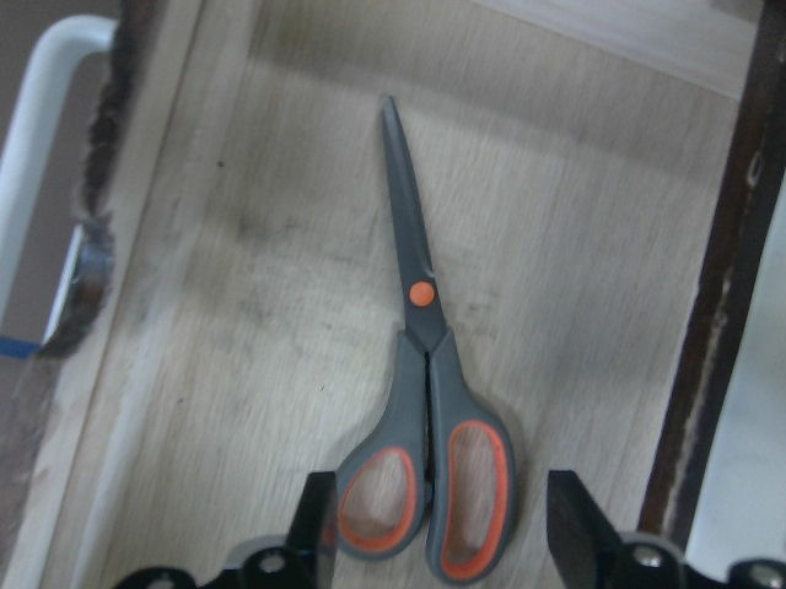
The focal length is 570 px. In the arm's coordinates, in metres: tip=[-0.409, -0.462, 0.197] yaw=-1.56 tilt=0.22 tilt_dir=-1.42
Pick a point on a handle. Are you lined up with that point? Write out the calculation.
Handle: pixel (457, 414)
Spot straight below the gripper: (388, 426)
Offset right in the image ≈ 0.028 m
Offset up in the image ≈ 0.004 m
Image right, in the arm's axes = (cos(yaw), sin(yaw)) = (cos(-1.56), sin(-1.56)) = (0.011, -1.000)
Image up, in the arm's axes = (-sin(yaw), cos(yaw)) = (1.000, 0.011)
Move = offset right * image right + offset up * image up = 0.028 * (0.011, -1.000) + 0.004 * (1.000, 0.011) = (0.004, -0.028) m
Target = tip + move = (-0.409, -0.462) + (0.004, -0.028) = (-0.405, -0.490) m
Distance to move = sqrt(0.004^2 + (-0.028)^2) = 0.028 m
Lined up (within 0.02 m)? 0.028 >= 0.02, so no
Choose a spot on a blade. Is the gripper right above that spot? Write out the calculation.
Blade: pixel (426, 325)
Spot straight below the gripper: (388, 426)
Offset right in the image ≈ 0.016 m
Offset up in the image ≈ 0.040 m
Image right, in the arm's axes = (cos(yaw), sin(yaw)) = (cos(-1.56), sin(-1.56)) = (0.011, -1.000)
Image up, in the arm's axes = (-sin(yaw), cos(yaw)) = (1.000, 0.011)
Move = offset right * image right + offset up * image up = 0.016 * (0.011, -1.000) + 0.040 * (1.000, 0.011) = (0.040, -0.016) m
Target = tip + move = (-0.409, -0.462) + (0.040, -0.016) = (-0.369, -0.478) m
Distance to move = sqrt(0.040^2 + (-0.016)^2) = 0.043 m
Lined up (within 0.02 m)? 0.043 >= 0.02, so no
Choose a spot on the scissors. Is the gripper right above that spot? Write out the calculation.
Scissors: pixel (432, 405)
Spot straight below the gripper: (388, 426)
Offset right in the image ≈ 0.018 m
Offset up in the image ≈ 0.007 m
Image right, in the arm's axes = (cos(yaw), sin(yaw)) = (cos(-1.56), sin(-1.56)) = (0.011, -1.000)
Image up, in the arm's axes = (-sin(yaw), cos(yaw)) = (1.000, 0.011)
Move = offset right * image right + offset up * image up = 0.018 * (0.011, -1.000) + 0.007 * (1.000, 0.011) = (0.007, -0.018) m
Target = tip + move = (-0.409, -0.462) + (0.007, -0.018) = (-0.402, -0.480) m
Distance to move = sqrt(0.007^2 + (-0.018)^2) = 0.019 m
Lined up (within 0.02 m)? 0.019 < 0.02, so yes
